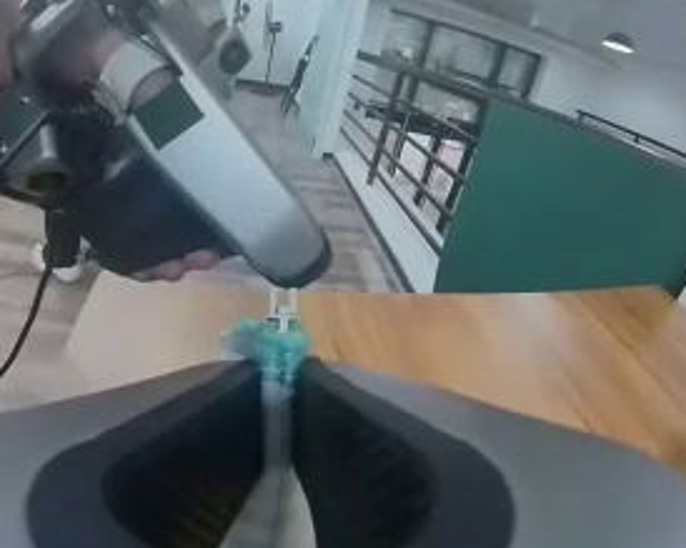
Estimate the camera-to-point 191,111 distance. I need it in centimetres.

10.4

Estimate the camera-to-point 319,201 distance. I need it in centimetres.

239.9

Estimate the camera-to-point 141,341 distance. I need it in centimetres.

34.6

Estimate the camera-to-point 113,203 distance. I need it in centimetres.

14.4

